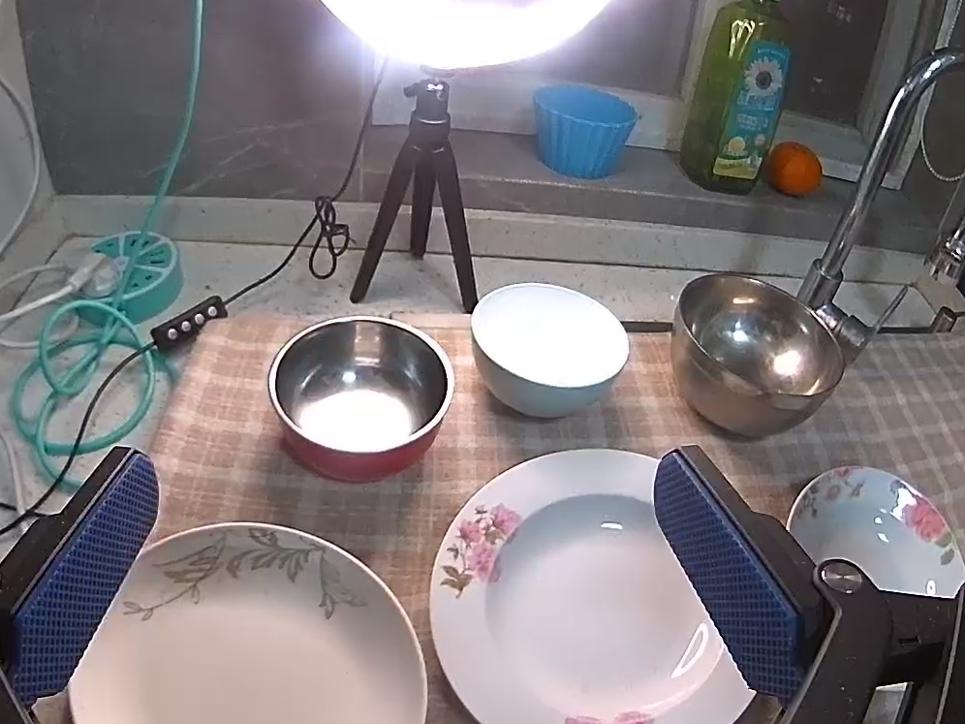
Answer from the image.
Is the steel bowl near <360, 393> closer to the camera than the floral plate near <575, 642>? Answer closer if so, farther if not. farther
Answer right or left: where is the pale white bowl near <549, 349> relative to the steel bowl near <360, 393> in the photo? right
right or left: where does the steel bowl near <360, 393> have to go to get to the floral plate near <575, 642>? right
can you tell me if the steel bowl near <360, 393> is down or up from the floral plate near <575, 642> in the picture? up
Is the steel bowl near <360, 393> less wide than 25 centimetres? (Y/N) Y
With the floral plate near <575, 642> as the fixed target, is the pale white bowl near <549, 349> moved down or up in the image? down
